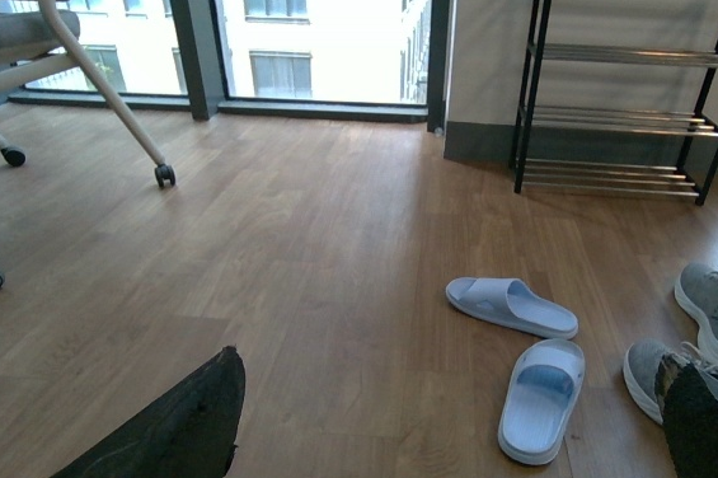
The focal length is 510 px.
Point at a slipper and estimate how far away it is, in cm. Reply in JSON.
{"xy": [506, 303], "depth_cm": 83.9}
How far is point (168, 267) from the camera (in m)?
1.036
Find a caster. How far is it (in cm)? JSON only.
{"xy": [164, 172], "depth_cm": 134.6}
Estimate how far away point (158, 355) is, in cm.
81.6
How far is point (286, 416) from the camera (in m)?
0.711
